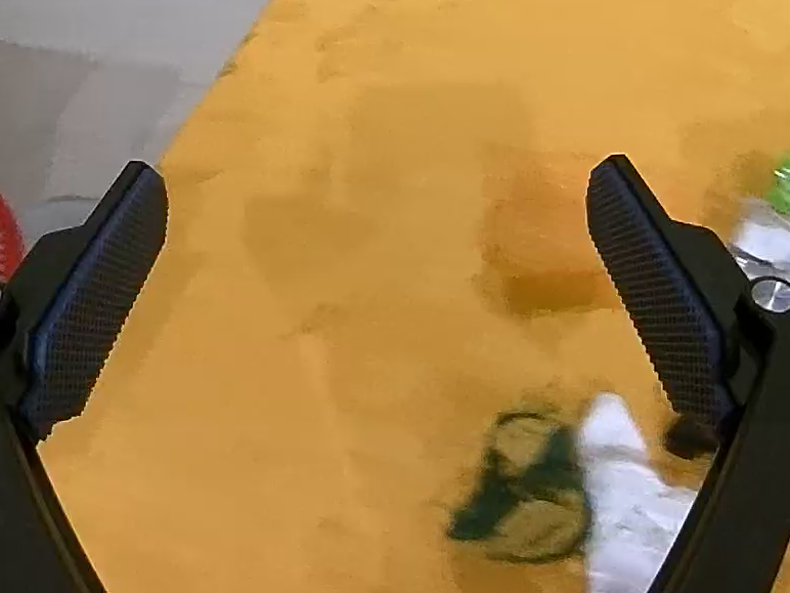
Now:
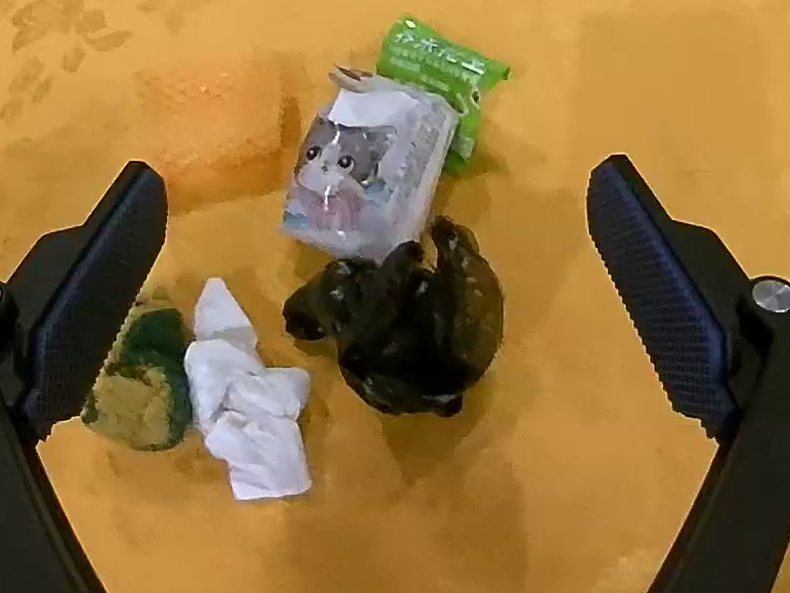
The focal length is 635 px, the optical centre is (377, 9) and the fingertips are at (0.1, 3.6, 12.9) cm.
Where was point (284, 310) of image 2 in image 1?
[667, 430]
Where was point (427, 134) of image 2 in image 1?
out of view
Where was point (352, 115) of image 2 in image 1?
[760, 247]
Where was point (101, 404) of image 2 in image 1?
[507, 527]
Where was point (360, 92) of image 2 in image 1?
[765, 226]
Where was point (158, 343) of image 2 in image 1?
[565, 462]
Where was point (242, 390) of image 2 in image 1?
[647, 511]
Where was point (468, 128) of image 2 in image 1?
out of view
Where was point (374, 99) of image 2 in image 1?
[778, 235]
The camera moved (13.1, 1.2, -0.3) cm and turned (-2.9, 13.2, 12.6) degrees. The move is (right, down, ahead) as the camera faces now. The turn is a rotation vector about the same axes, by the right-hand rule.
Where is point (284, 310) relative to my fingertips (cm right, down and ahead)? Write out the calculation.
In image 1: (667, 430)
Lens distortion: too large to triangulate
Estimated depth ≈ 21.5 cm
Right of the camera ≈ -3.4 cm
Down from the camera ≈ 11.2 cm
Offset = (right, down, depth) - fingertips = (-3.4, 11.2, 21.5) - (0.1, 3.6, 12.9) = (-3.5, 7.6, 8.6) cm
Would closing now pinch that exact spot? no
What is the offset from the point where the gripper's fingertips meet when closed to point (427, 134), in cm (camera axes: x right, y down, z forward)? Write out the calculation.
In image 1: out of view, so can't triangulate
Estimated depth ≈ 24.2 cm
Right of the camera = (x - centre x) × depth / focal length = (427 - 377) × 24.2 / 635 = 1.9 cm
Down from the camera = (y - centre y) × depth / focal length = (134 - 9) × 24.2 / 635 = 4.8 cm
Offset = (right, down, depth) - fingertips = (1.9, 4.8, 24.2) - (0.1, 3.6, 12.9) = (1.8, 1.2, 11.3) cm
Would closing now pinch that exact spot? no
